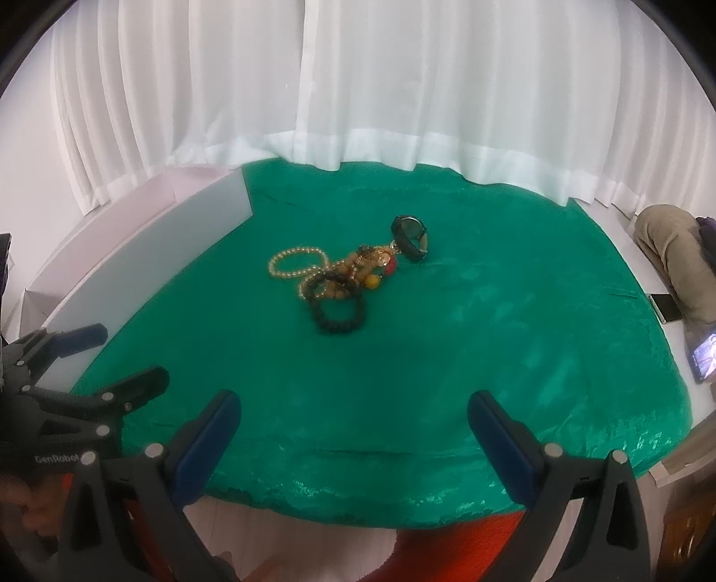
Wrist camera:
Input: What distance is the point at (x=436, y=330) from the camera at?
(1) 28 centimeters (2) 45 centimeters (3) 18 centimeters
Output: 1
Input: What distance is the point at (x=441, y=203) from the camera at?
(1) 191 centimeters (2) 94 centimeters (3) 46 centimeters (4) 23 centimeters
Output: 3
Input: What distance is the point at (x=495, y=99) from the camera at?
(1) 77 centimeters (2) 38 centimeters
Output: 2
Input: What distance is the point at (x=276, y=172) from the camera at?
(1) 59 centimeters (2) 108 centimeters
Output: 1
Input: What distance is the point at (x=428, y=343) from the camera at?
(1) 18 centimeters (2) 27 centimeters
Output: 2
Input: What distance is the point at (x=167, y=343) from the camera at?
(1) 28 centimeters (2) 53 centimeters
Output: 1
Input: I want to know how far the point at (x=245, y=495) is from the camera.
(1) 11 centimeters (2) 18 centimeters
Output: 2
